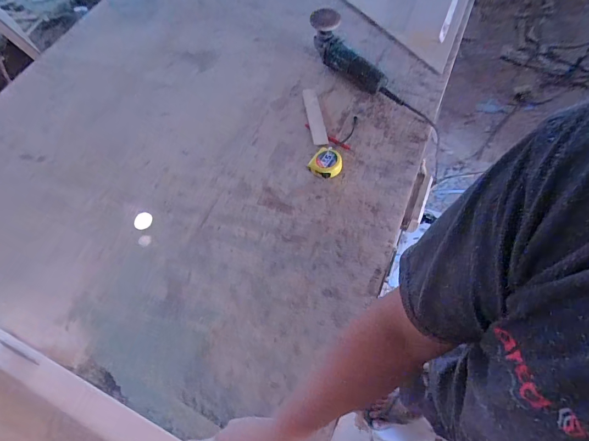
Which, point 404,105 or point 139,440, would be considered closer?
point 139,440

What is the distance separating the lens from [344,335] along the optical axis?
62.0 centimetres

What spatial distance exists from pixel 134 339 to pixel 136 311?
0.053m

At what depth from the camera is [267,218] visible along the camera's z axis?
758mm

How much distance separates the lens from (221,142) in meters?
0.873

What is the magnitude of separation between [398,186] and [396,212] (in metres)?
0.071

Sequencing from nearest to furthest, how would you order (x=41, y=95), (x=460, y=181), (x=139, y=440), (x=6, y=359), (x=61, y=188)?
(x=139, y=440)
(x=6, y=359)
(x=61, y=188)
(x=41, y=95)
(x=460, y=181)

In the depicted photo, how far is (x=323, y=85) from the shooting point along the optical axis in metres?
0.910

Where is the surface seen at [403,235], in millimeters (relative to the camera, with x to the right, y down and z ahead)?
(254, 35, 807)

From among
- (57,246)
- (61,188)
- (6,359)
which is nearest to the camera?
(6,359)

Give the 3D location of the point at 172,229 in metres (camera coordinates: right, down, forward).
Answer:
(-0.272, 0.020, 0.766)

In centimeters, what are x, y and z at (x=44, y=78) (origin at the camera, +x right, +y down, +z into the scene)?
(-73.1, -41.6, 100.7)

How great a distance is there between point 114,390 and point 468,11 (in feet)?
4.577

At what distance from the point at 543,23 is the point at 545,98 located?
0.490 m

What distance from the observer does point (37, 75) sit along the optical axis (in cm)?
100.1

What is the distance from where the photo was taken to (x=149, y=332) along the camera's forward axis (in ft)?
2.161

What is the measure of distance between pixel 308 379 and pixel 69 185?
74.4 centimetres

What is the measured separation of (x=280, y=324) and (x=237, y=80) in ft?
2.806

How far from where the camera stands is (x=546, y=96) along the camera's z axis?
5.689ft

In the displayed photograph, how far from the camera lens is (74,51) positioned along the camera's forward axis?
105.3 cm

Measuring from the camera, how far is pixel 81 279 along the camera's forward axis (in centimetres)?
72.0

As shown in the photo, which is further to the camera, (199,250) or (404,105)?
(404,105)

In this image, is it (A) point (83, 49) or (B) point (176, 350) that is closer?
(B) point (176, 350)
